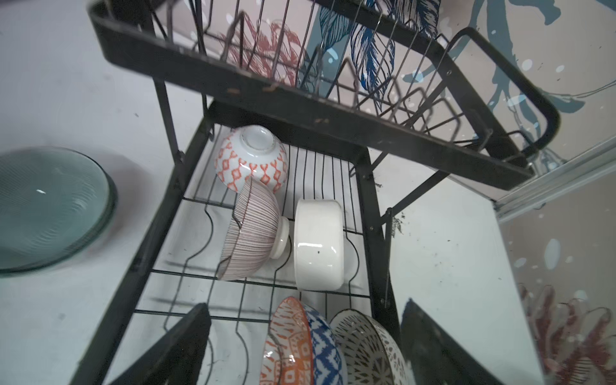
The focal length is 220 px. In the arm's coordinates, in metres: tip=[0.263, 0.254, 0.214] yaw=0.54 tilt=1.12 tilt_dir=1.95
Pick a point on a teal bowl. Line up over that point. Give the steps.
Teal bowl: at (58, 194)
Going straight down, the gripper lands at: (249, 340)
Offset right in the image ≈ -0.228 m
Offset up in the image ≈ 0.123 m
Image right, in the arm's axes = (cos(yaw), sin(yaw)) = (cos(0.54), sin(0.54)) = (0.858, 0.514)
Image up, in the arm's axes = (-sin(yaw), cos(yaw)) = (-0.514, 0.858)
Move = offset right × image right + offset up × image up = -0.228 × (0.858, 0.514) + 0.123 × (-0.514, 0.858) = (-0.259, -0.012) m
Target = tip + move = (0.263, 0.254) + (-0.259, -0.012) = (0.004, 0.242) m
Distance to move = √((-0.259)² + (-0.012)²) = 0.259 m
Lined up already (within 0.02 m)? 0.259 ≥ 0.02, so no
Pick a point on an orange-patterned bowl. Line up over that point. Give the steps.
Orange-patterned bowl: at (287, 350)
Going straight down, the gripper lands at: (249, 340)
Offset right in the image ≈ 0.042 m
Offset up in the image ≈ -0.009 m
Image right, in the arm's axes = (cos(yaw), sin(yaw)) = (cos(0.54), sin(0.54)) = (0.858, 0.514)
Image up, in the arm's axes = (-sin(yaw), cos(yaw)) = (-0.514, 0.858)
Move = offset right × image right + offset up × image up = 0.042 × (0.858, 0.514) + (-0.009) × (-0.514, 0.858) = (0.041, 0.014) m
Target = tip + move = (0.263, 0.254) + (0.041, 0.014) = (0.304, 0.268) m
Distance to move = √(0.041² + 0.014²) = 0.043 m
Lined up already (within 0.02 m)? 0.043 ≥ 0.02, so no
